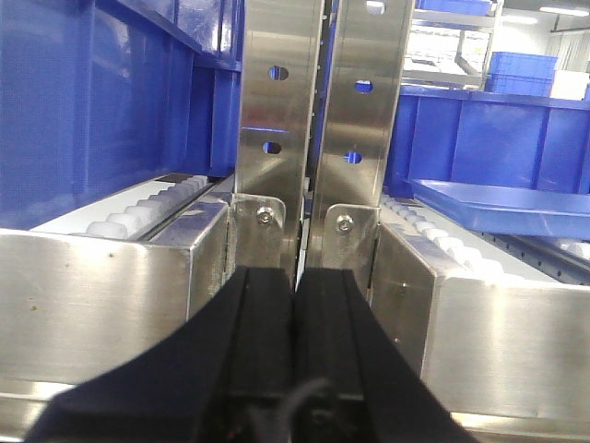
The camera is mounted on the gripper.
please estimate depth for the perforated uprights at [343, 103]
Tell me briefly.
0.306 m.
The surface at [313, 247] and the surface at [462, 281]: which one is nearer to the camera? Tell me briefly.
Should be the surface at [462, 281].
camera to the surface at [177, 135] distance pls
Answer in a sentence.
I'd say 0.584 m.
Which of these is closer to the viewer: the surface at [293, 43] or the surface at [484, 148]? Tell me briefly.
Closer: the surface at [293, 43]
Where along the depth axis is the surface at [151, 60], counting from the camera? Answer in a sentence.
That's 0.452 m.
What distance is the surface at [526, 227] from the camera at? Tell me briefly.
Approximately 0.414 m.
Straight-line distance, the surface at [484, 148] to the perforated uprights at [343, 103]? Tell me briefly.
approx 0.493 m
